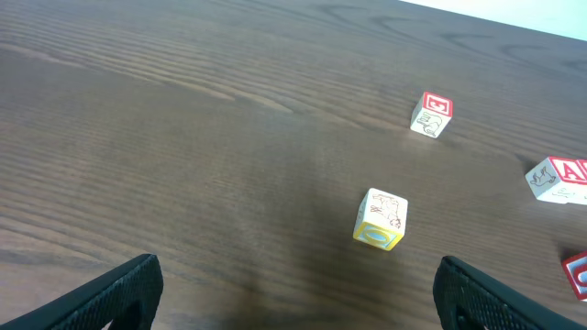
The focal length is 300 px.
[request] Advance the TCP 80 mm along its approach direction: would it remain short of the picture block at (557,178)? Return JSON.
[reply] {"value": true}
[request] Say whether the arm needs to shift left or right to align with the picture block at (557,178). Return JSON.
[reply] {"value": "right"}
